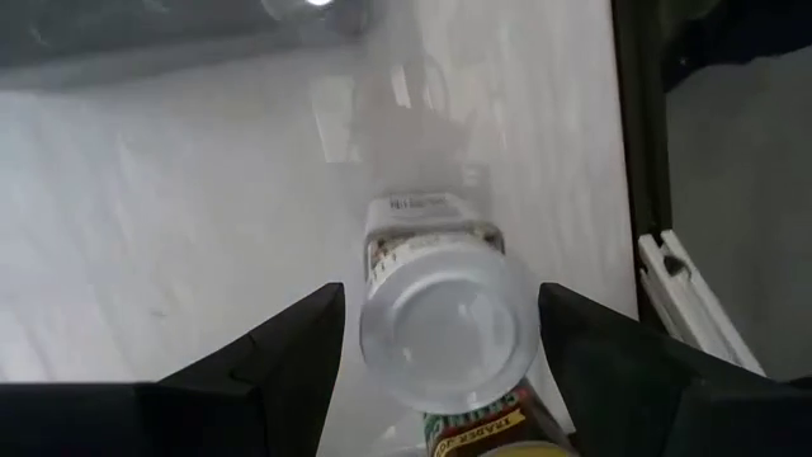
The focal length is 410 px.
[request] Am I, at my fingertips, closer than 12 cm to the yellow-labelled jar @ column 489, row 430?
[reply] yes
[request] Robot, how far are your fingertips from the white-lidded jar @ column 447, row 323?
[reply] 0.8 cm
